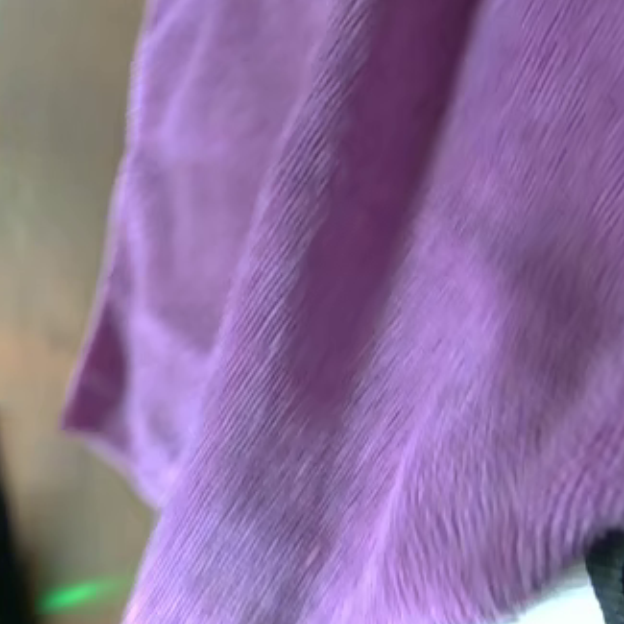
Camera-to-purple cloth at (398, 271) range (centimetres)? 13.1
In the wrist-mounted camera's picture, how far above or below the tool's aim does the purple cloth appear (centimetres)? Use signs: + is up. +1.9
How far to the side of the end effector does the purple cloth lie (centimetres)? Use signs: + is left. -2.6
